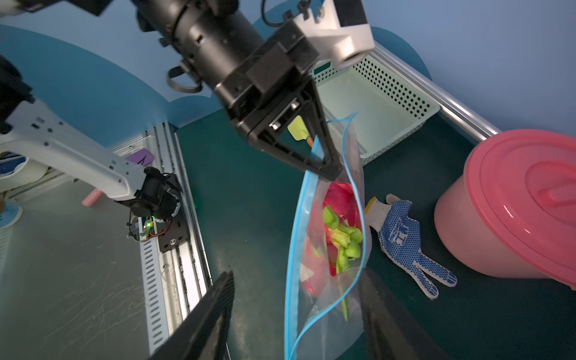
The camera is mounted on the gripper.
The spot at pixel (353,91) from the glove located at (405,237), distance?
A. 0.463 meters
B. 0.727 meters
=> A
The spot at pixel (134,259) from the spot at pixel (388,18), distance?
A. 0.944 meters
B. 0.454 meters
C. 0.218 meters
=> A
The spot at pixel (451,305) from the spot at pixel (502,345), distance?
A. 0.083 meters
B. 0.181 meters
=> A
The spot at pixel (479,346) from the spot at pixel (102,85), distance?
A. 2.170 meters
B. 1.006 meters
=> B
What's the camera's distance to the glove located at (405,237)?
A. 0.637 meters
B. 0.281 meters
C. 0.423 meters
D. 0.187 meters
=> C
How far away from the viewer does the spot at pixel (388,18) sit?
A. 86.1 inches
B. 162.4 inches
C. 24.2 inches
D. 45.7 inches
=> C
